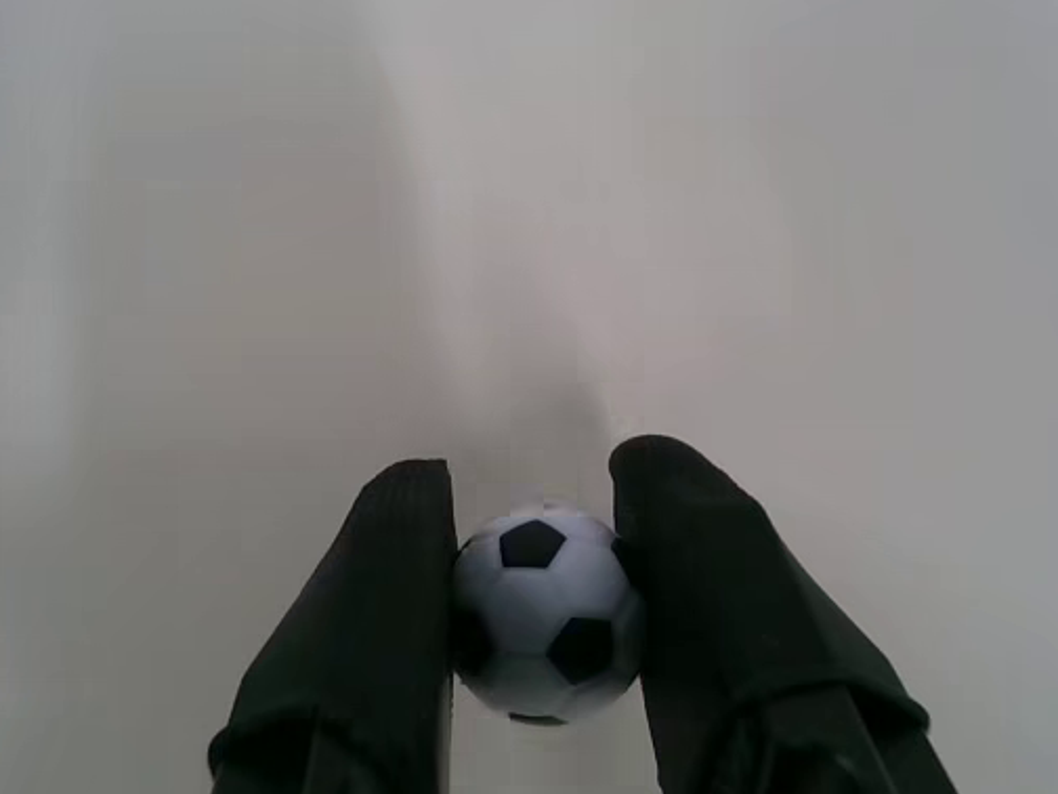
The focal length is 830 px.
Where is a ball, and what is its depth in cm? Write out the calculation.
Location: (542, 639)
Edges: (548, 507), (548, 723)
Size in pixels = 723 − 507 = 216 px
True size ≈ 2.1 cm
Distance = focal length × true size / size in pixels = 830 × 2.1 / 216 = 8.1 cm
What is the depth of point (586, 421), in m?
0.12
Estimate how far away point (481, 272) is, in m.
0.13
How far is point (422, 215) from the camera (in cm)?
13.8
